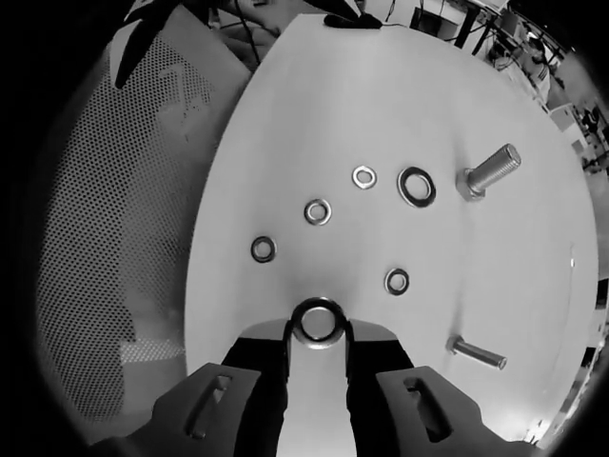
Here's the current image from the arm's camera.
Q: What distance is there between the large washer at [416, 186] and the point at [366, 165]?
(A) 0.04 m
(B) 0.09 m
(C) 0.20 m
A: (A)
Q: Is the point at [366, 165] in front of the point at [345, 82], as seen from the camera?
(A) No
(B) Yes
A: (B)
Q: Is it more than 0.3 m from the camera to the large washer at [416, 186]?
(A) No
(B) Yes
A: (A)
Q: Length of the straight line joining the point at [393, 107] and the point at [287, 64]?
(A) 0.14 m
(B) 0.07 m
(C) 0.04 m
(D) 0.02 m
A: (A)
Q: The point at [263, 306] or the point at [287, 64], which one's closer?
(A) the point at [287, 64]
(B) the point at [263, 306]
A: (B)
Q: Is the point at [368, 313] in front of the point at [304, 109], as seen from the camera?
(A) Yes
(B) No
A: (A)
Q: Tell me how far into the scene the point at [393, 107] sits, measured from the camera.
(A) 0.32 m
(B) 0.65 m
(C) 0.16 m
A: (C)
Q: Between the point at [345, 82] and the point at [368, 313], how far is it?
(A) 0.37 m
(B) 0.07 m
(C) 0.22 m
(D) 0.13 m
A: (C)
